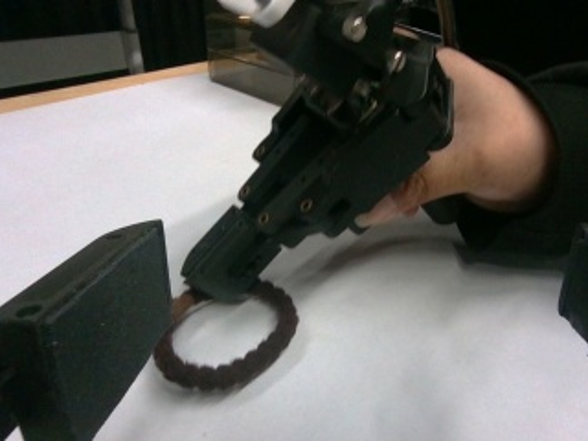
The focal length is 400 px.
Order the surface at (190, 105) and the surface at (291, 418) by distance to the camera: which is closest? surface at (291, 418)
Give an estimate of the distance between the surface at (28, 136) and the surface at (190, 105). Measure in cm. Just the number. 14.2
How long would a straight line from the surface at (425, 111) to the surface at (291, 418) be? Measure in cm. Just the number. 12.5
